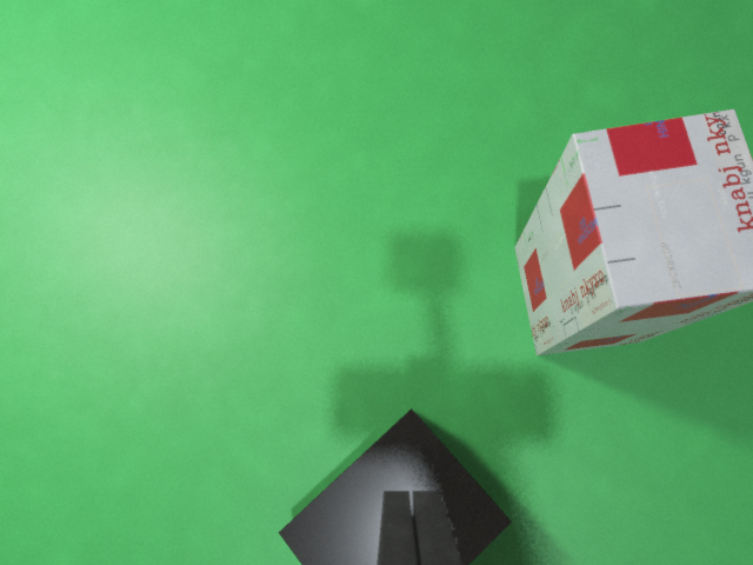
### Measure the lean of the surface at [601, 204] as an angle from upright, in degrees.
90°.

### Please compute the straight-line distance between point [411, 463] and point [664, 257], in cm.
21.2 centimetres.

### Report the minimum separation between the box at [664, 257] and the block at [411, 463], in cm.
10.1 centimetres.

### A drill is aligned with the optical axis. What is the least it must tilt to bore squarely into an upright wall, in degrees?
74°.

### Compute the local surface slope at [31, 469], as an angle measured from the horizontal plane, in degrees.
0°.

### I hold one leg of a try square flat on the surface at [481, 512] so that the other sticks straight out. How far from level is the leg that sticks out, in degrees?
90°.

